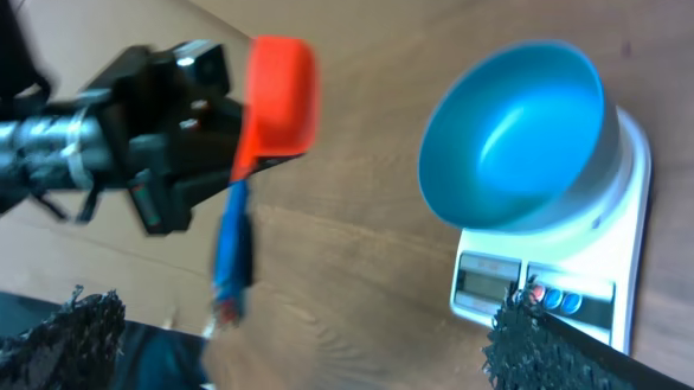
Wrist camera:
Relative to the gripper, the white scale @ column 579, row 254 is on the right.
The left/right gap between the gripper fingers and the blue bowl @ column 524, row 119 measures 0.200 m to the right.
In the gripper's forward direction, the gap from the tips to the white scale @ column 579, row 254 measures 0.176 m.
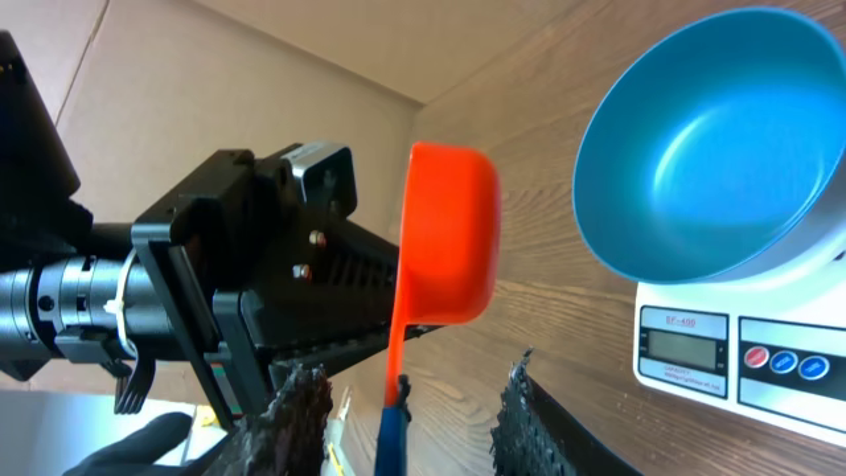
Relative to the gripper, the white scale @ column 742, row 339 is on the right.
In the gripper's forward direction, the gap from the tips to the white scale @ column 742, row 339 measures 0.152 m.
